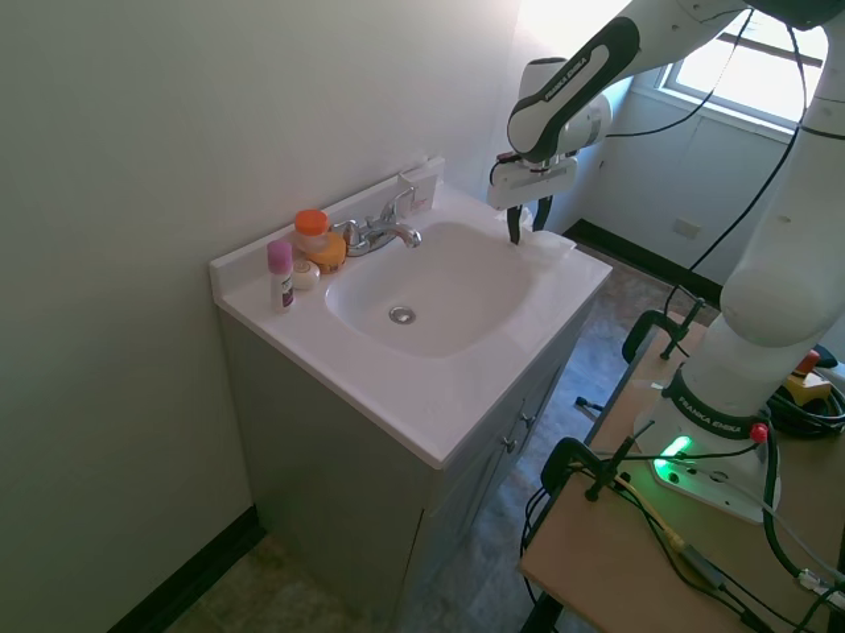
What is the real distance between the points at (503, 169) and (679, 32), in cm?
37.1
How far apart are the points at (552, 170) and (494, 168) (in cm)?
13.4
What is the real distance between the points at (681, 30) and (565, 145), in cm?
22.4
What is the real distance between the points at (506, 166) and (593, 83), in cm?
27.1
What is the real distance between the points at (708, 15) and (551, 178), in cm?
42.2
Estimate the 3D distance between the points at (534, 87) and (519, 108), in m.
0.100
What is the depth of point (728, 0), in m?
0.589
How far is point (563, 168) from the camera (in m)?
1.017
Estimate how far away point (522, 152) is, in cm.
82.7
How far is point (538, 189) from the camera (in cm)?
101.0
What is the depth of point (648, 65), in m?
0.676
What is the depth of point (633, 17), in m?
0.650
